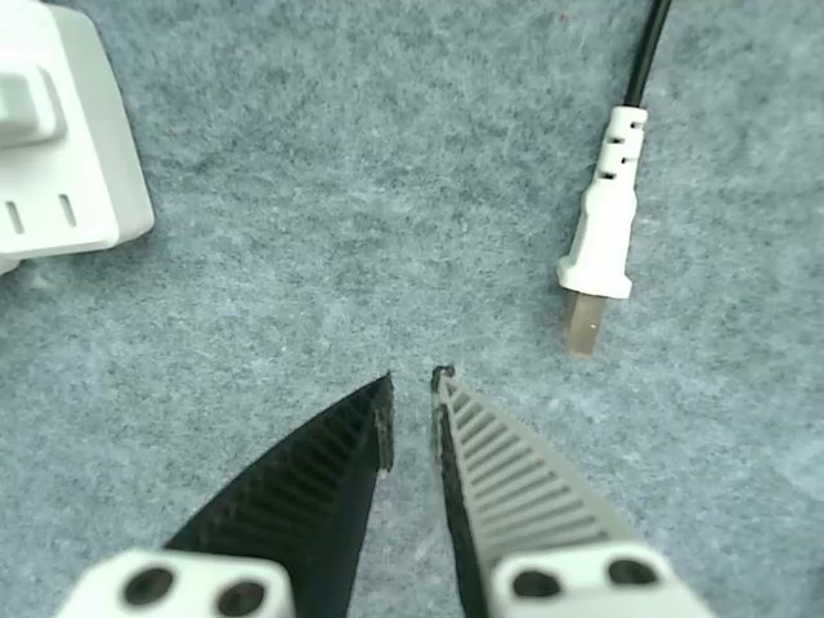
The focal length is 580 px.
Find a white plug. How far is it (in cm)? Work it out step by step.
Location: (594, 267)
Edge pixels: (592, 296), (608, 126)
Span in pixels = √((608 − 592)² + (296 − 126)²) = 171 px
Actual span ≈ 3.6 cm
Depth = focal length × actual span ÷ span in pixels = 580 × 3.6 ÷ 171 = 12.2 cm
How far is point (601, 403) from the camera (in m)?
0.15
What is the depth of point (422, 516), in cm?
17.3
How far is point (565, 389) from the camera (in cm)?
15.4
